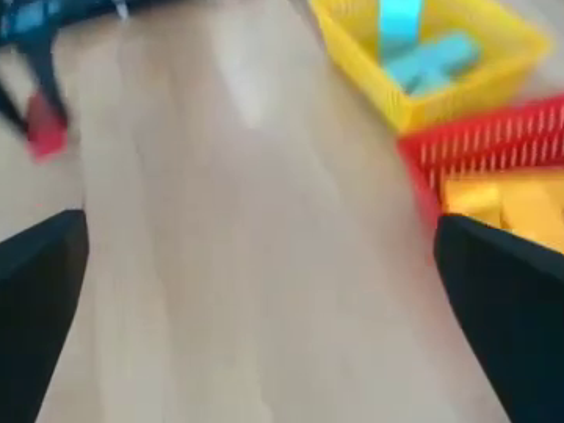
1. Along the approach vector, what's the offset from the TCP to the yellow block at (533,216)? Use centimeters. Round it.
16 centimeters
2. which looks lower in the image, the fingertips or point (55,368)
Point (55,368)
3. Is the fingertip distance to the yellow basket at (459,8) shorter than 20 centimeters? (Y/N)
N
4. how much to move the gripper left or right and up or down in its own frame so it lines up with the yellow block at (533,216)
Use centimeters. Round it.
Right by 18 centimeters; down by 8 centimeters
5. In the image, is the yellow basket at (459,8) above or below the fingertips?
Above
